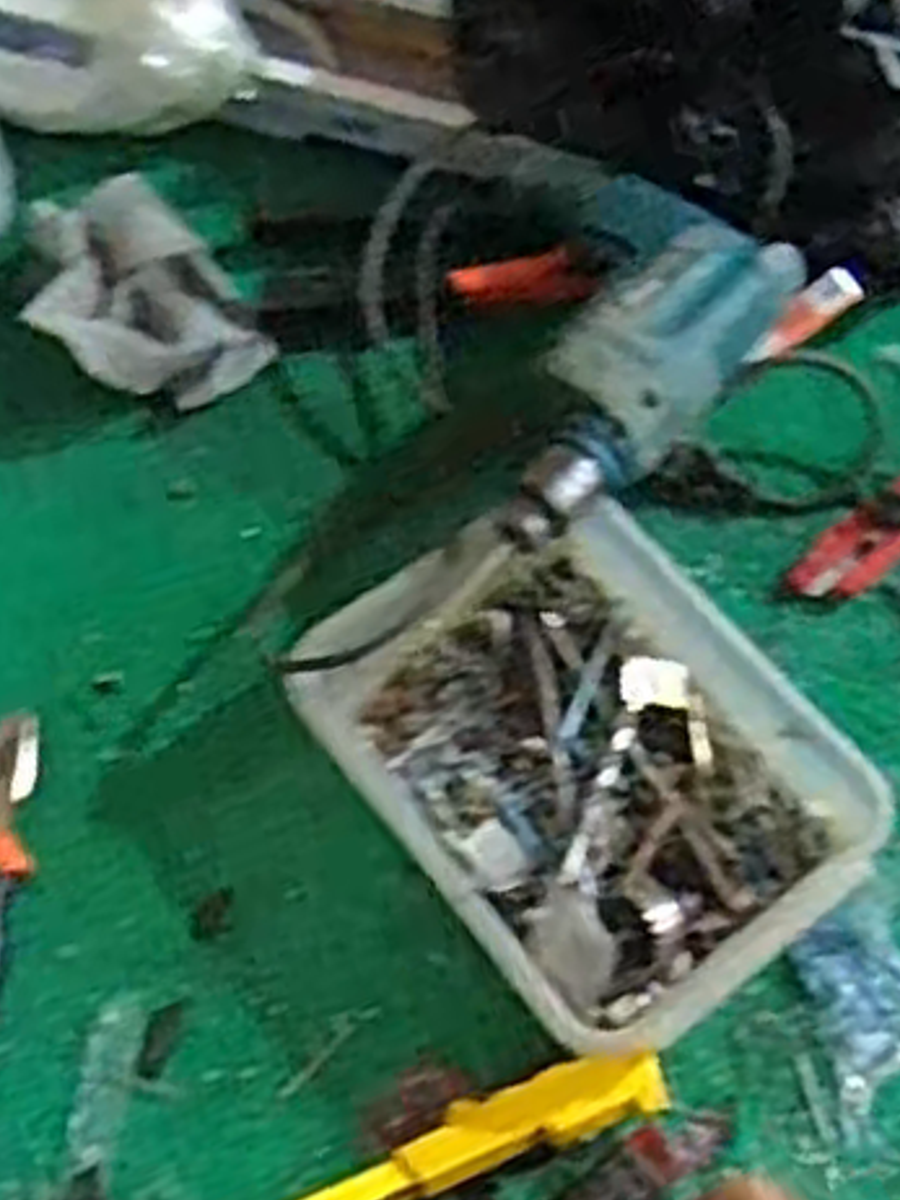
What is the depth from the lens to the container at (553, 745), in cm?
71.4
